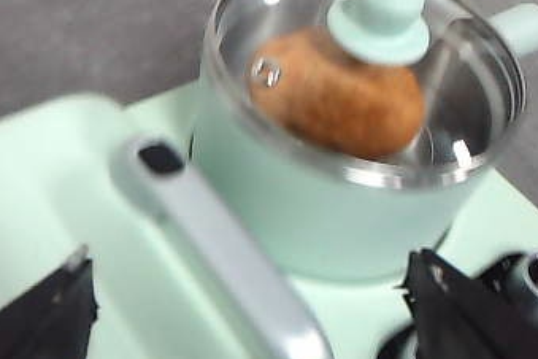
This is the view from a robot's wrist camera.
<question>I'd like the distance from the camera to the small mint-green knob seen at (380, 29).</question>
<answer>32.7 cm</answer>
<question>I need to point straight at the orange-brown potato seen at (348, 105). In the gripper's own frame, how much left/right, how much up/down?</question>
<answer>4.5 cm right, 5.3 cm down</answer>
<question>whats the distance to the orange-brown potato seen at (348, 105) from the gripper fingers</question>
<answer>23.4 cm</answer>
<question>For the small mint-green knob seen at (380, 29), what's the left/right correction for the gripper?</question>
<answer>5.7 cm right</answer>
